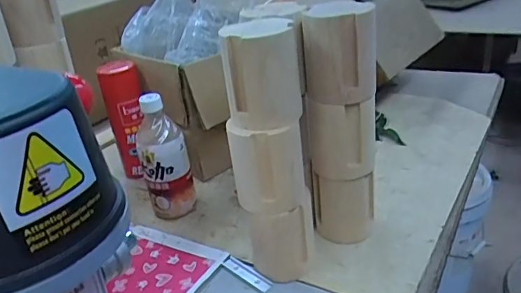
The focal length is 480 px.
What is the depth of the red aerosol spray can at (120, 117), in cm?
79.8
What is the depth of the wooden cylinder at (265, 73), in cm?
50.2
